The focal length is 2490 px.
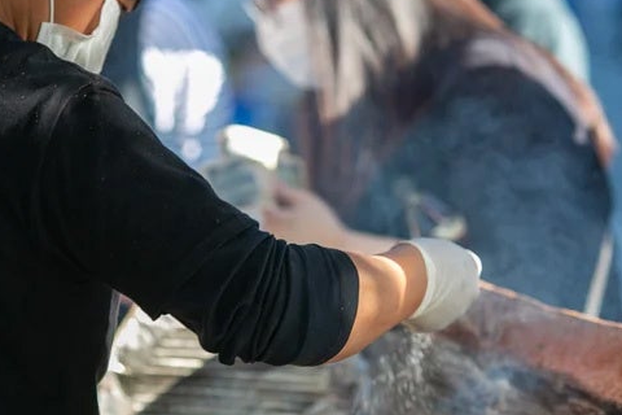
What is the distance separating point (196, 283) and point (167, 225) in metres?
0.10

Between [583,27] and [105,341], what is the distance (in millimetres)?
4564

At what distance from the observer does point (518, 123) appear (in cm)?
881

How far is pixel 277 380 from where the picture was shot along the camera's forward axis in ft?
26.9

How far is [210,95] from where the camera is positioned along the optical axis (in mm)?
10219

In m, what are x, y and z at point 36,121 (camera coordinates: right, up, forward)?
(-0.41, 0.13, 3.72)

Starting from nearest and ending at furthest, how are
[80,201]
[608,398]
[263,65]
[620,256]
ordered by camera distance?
[80,201], [608,398], [620,256], [263,65]

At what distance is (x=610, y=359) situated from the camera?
5.15 metres

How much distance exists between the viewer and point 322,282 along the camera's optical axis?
3.84 meters

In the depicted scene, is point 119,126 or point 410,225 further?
point 410,225

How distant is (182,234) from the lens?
3.61 meters

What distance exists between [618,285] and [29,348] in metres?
4.77

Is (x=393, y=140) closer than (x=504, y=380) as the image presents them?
No

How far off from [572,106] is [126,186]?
511 centimetres

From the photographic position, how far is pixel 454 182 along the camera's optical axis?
9175mm

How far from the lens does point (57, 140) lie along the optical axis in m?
3.68

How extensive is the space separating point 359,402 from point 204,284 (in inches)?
131

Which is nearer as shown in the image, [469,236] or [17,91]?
[17,91]

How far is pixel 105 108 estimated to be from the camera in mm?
3725

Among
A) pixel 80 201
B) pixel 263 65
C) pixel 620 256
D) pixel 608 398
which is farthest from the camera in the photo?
pixel 263 65

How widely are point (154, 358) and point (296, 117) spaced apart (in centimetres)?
171

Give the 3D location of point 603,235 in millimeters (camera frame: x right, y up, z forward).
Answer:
(994, -95, 8442)

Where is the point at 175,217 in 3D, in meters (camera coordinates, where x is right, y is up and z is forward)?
(-0.20, -0.01, 3.62)
